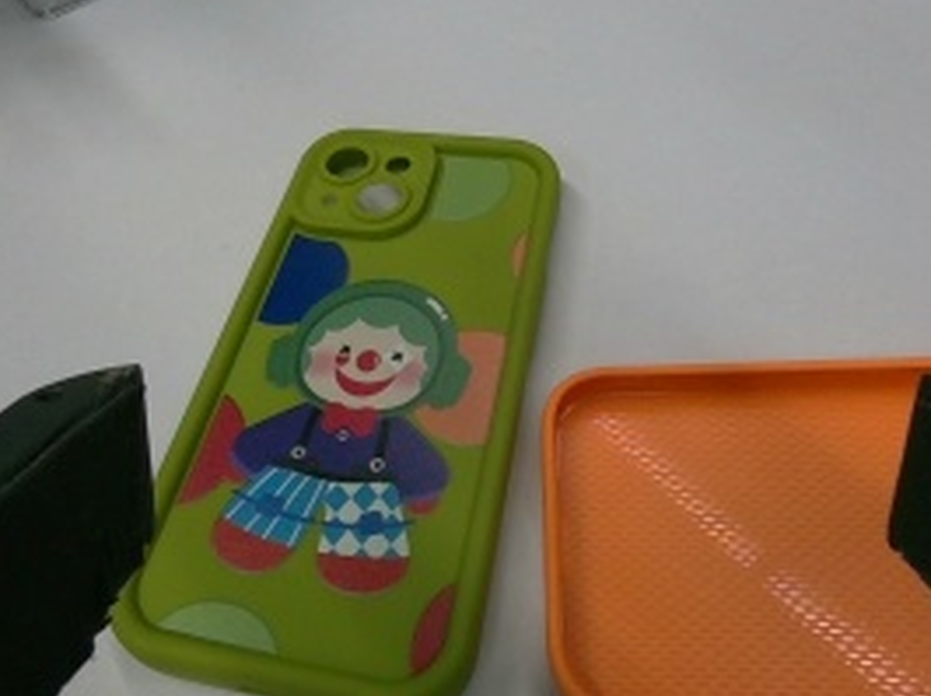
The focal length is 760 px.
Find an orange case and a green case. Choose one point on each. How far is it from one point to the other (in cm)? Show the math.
Orange case: at (747, 624), depth ≈ 14.4 cm
Green case: at (302, 599), depth ≈ 14.7 cm
Offset in the image plane ≈ 8.5 cm
Depth offset = 14.7 - 14.4 = 0.3 cm
Distance = √(offset in the image plane² + depth offset²) = √(8.5² + 0.3²) = 8.5 cm
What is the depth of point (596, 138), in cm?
22.8
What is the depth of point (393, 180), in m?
0.211
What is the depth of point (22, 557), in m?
0.066
